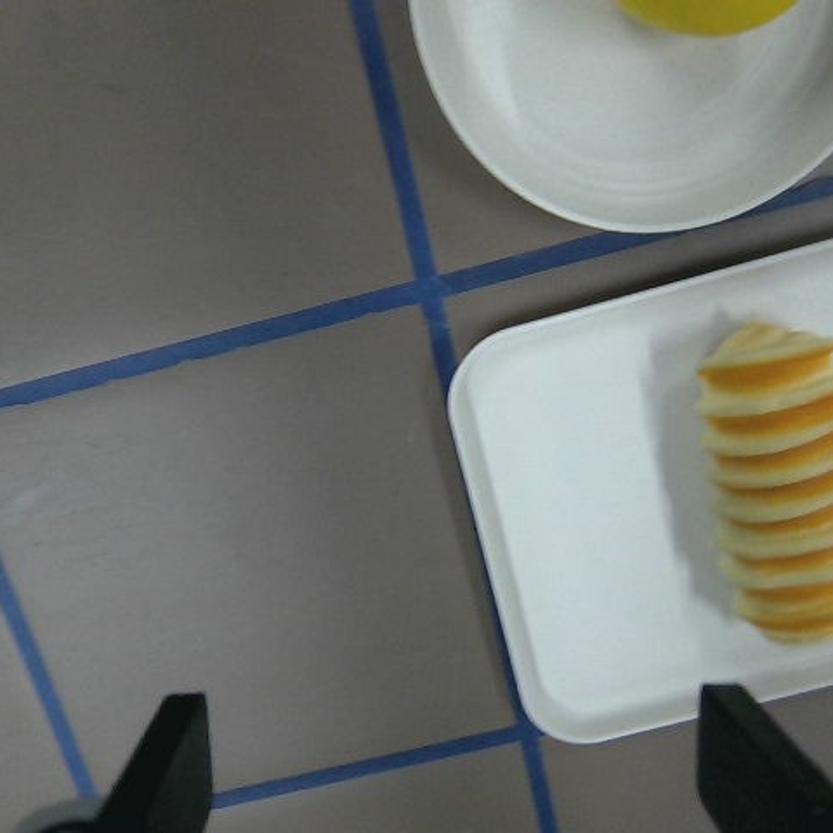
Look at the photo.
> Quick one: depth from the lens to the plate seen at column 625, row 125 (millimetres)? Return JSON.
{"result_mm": 343}
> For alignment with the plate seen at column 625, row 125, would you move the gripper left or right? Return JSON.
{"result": "right"}
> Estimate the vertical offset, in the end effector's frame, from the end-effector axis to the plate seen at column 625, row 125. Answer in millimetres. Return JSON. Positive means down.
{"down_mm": -160}
